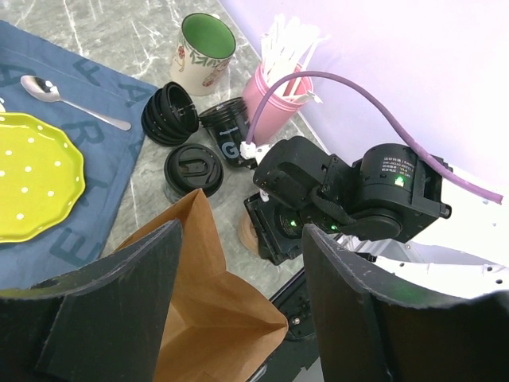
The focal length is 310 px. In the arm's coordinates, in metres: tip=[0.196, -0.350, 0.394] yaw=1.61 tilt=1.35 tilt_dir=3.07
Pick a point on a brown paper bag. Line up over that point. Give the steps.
Brown paper bag: pixel (223, 328)
Spot straight below the gripper: (134, 301)
Error right in the picture ≈ 0.058 m
Error up in the picture ≈ -0.038 m
Picture right, in the arm's axes = (cos(yaw), sin(yaw)) = (cos(1.61), sin(1.61)) = (-0.039, 0.999)
Picture up, in the arm's axes = (-sin(yaw), cos(yaw)) = (-0.999, -0.039)
Move = error right × picture right + error up × picture up = 0.058 × (-0.039, 0.999) + (-0.038) × (-0.999, -0.039) = (0.036, 0.059) m
New position = tip + move = (0.196, -0.350) + (0.036, 0.059) = (0.232, -0.291) m
Distance to move = √(0.036² + 0.059²) = 0.069 m
Lined up before moving (within 0.02 m)? 0.069 ≥ 0.02, so no
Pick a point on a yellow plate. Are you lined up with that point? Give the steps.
Yellow plate: pixel (41, 165)
Spot straight below the gripper: (134, 301)
Error right in the picture ≈ -0.163 m
Error up in the picture ≈ 0.180 m
Picture right, in the arm's axes = (cos(yaw), sin(yaw)) = (cos(1.61), sin(1.61)) = (-0.039, 0.999)
Picture up, in the arm's axes = (-sin(yaw), cos(yaw)) = (-0.999, -0.039)
Move = error right × picture right + error up × picture up = -0.163 × (-0.039, 0.999) + 0.180 × (-0.999, -0.039) = (-0.173, -0.170) m
New position = tip + move = (0.196, -0.350) + (-0.173, -0.170) = (0.023, -0.520) m
Distance to move = √((-0.173)² + (-0.170)²) = 0.243 m
Lined up (within 0.02 m)? 0.243 ≥ 0.02, so no
